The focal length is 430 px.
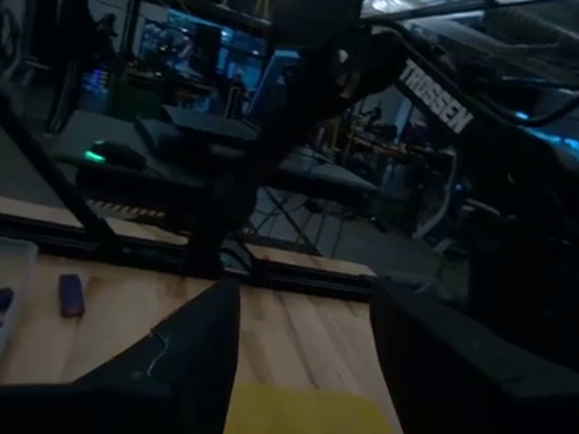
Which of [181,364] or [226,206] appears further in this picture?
[226,206]

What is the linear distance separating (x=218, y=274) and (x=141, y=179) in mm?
327

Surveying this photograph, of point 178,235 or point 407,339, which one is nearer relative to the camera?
point 407,339

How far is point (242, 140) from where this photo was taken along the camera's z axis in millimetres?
1028

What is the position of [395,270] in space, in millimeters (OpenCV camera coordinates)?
(870, 441, 3630)

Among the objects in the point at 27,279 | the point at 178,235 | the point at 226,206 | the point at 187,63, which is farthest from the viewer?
the point at 187,63

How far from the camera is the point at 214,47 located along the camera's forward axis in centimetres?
380.3

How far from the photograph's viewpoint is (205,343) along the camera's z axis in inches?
2.72

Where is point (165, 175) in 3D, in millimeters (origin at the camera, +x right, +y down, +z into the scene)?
(-267, -88, 915)

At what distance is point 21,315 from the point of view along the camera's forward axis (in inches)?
18.16

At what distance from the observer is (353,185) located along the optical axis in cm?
112.0

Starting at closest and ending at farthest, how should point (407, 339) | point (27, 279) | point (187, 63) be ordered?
point (407, 339) → point (27, 279) → point (187, 63)

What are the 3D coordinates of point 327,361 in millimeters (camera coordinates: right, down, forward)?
(49, 191, 572)

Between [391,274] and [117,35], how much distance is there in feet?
10.359

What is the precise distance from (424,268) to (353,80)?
3.650 meters

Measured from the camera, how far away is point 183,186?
2.974ft

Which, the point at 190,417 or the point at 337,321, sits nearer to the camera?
the point at 190,417

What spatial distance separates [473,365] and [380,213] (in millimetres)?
4853

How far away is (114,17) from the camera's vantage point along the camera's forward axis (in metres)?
3.812

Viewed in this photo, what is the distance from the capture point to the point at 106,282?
58.0 centimetres

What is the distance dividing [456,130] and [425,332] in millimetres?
322

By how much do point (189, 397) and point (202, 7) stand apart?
4585 mm

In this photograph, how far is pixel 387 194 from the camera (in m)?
4.724
